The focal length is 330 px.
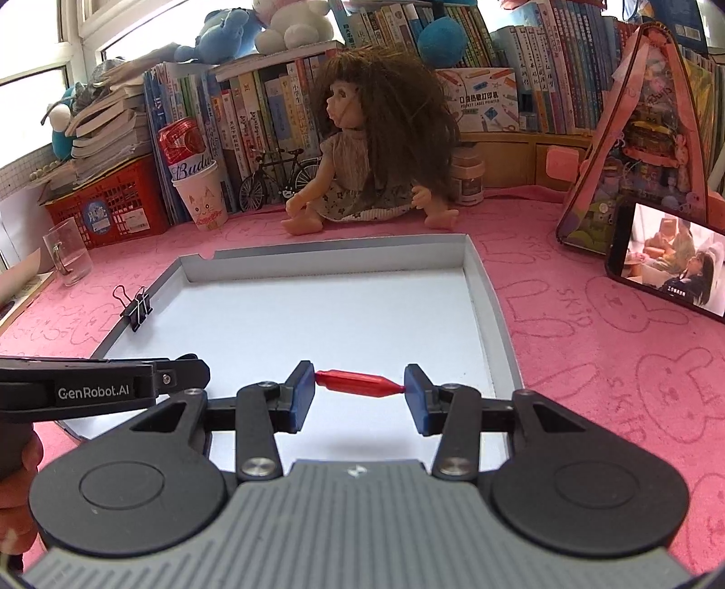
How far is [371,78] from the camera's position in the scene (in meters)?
0.315

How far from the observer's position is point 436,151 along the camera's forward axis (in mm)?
351

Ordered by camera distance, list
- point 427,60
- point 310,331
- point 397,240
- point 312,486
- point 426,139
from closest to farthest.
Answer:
point 312,486
point 310,331
point 397,240
point 426,139
point 427,60

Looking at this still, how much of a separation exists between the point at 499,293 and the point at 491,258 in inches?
2.30

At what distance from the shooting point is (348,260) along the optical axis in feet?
1.026

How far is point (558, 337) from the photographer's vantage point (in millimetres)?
215

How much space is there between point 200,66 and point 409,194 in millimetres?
440

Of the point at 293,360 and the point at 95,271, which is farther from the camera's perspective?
the point at 95,271

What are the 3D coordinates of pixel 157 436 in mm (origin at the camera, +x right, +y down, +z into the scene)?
(-44, 32, 59)

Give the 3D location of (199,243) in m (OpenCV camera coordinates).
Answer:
(-0.236, -0.068, 0.461)

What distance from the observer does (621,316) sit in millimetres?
215

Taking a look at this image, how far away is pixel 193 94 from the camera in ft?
1.473

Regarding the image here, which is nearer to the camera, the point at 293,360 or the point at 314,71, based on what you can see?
the point at 293,360

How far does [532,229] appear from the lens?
0.355 metres

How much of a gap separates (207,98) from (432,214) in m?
0.412

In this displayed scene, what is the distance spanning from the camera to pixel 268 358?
24.0cm

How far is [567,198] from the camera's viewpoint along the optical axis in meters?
0.337

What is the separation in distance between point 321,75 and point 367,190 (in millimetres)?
165

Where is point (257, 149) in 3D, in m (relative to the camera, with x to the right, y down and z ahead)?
(-0.167, -0.231, 0.509)

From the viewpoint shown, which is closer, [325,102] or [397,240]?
[397,240]

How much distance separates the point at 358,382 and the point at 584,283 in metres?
0.241

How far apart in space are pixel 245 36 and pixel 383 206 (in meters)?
0.415

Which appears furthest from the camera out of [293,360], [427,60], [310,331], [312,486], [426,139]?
[427,60]
